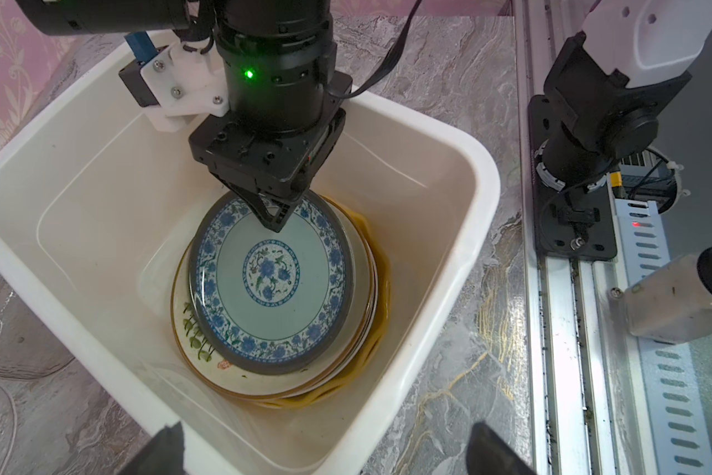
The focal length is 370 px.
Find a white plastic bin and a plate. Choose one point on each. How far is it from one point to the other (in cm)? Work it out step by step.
White plastic bin: at (87, 206), depth ≈ 34.6 cm
Plate: at (271, 284), depth ≈ 33.9 cm
Gap across the image ≈ 18.5 cm
Depth gap = 34.6 - 33.9 = 0.7 cm
Distance = √(gap across the image² + depth gap²) = √(18.5² + 0.7²) = 18.5 cm
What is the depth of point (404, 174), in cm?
28.6
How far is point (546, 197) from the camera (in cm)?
39.4
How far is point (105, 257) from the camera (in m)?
0.379
